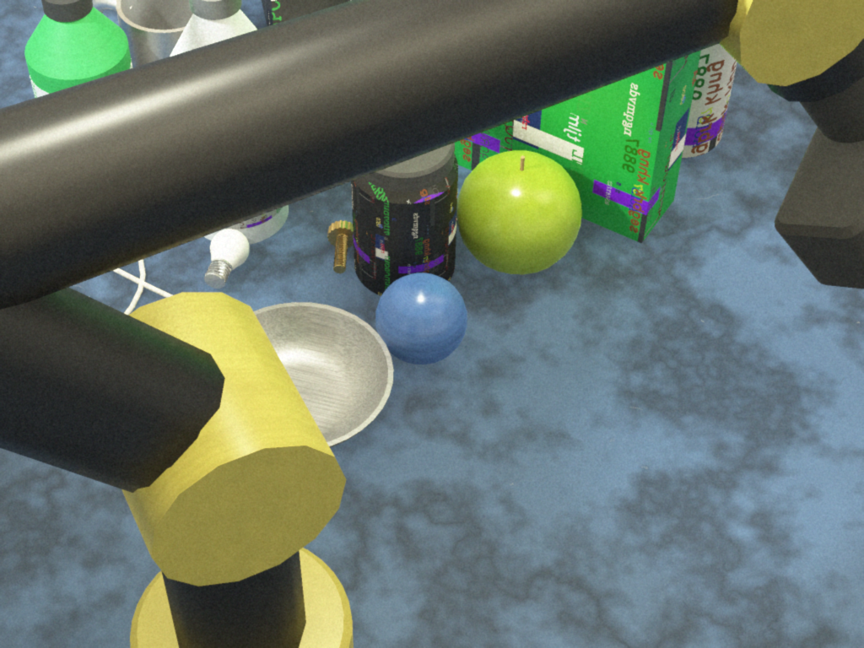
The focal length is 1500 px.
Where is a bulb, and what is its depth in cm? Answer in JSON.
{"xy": [225, 256], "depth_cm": 93.5}
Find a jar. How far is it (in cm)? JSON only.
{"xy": [406, 219], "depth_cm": 87.8}
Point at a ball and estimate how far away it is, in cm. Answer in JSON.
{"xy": [421, 318], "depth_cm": 86.4}
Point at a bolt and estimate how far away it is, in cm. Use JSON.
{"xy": [341, 243], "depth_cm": 95.3}
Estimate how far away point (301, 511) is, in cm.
61.8
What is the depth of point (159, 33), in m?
0.961
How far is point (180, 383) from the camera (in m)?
0.573
